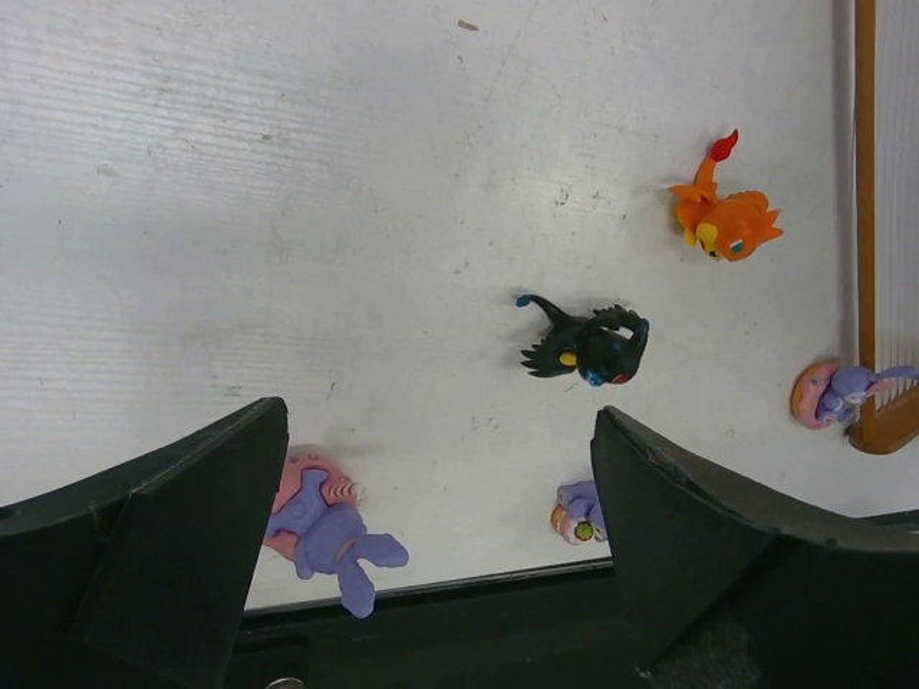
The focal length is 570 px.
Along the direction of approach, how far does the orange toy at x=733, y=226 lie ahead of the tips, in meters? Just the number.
0.198

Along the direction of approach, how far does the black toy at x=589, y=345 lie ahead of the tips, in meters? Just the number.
0.140

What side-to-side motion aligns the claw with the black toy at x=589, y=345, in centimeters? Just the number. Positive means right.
+8.3

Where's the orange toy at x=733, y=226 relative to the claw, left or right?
right

